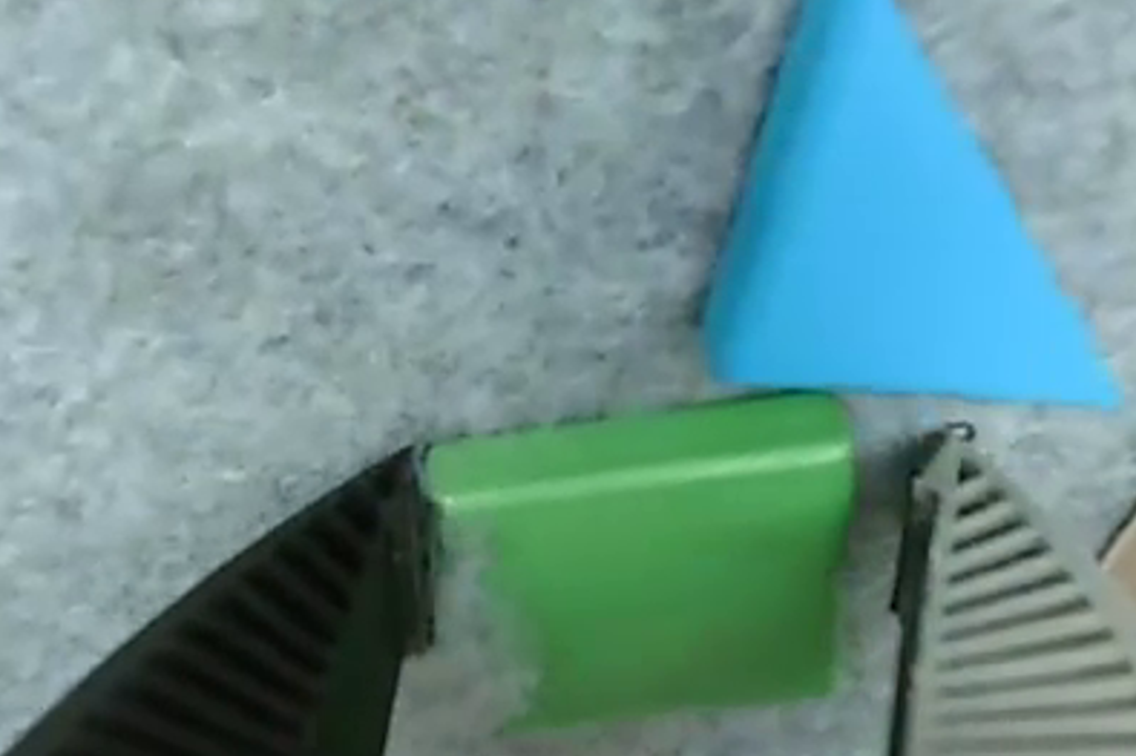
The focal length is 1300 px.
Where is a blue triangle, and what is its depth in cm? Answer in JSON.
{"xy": [884, 268], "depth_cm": 9.3}
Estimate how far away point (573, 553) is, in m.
0.113
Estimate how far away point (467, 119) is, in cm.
9.5
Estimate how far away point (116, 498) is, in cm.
11.6
